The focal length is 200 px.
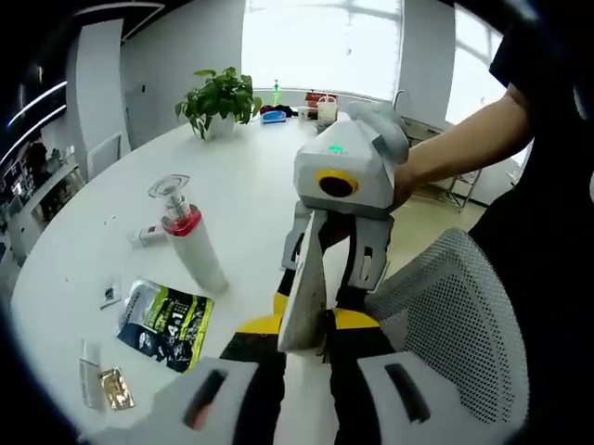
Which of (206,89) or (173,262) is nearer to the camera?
(173,262)

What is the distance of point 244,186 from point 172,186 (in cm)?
31.5

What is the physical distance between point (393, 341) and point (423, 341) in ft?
0.149

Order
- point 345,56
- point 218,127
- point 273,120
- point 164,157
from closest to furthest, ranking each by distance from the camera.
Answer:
point 164,157 < point 218,127 < point 273,120 < point 345,56

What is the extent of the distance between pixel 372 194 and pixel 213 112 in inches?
30.48

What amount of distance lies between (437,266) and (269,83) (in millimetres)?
2418

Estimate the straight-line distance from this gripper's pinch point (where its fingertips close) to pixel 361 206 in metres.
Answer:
0.082

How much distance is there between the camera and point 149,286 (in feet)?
0.761

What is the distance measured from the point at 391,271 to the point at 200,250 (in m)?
1.315

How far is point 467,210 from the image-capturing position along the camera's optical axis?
1.889 meters

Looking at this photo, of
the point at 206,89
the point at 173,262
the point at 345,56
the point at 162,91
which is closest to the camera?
the point at 173,262

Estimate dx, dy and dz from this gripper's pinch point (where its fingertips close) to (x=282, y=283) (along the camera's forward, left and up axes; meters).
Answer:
(0.037, 0.013, -0.002)

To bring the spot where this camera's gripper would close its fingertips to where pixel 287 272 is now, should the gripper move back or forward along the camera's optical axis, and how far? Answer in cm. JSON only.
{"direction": "forward", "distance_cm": 4.0}

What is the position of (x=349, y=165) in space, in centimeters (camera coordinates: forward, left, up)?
(11.2, -2.9, 3.4)

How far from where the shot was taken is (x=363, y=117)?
0.409 feet

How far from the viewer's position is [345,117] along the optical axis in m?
1.271

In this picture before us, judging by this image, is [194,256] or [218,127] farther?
[218,127]

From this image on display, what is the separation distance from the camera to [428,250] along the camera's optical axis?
18.1 centimetres

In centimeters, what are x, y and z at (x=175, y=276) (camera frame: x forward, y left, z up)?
(25.7, 19.9, -8.8)

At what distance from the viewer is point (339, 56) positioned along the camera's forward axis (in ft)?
4.959

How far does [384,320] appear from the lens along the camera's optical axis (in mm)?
213

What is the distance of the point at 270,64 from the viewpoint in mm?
1684

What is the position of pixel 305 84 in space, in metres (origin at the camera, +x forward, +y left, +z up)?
(1.811, -0.052, 1.537)

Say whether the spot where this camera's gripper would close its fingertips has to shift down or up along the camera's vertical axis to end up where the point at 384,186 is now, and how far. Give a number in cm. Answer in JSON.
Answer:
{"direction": "up", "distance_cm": 7.4}

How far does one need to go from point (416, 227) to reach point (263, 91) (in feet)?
7.218

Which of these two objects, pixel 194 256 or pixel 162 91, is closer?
pixel 194 256

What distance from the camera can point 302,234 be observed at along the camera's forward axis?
0.564ft
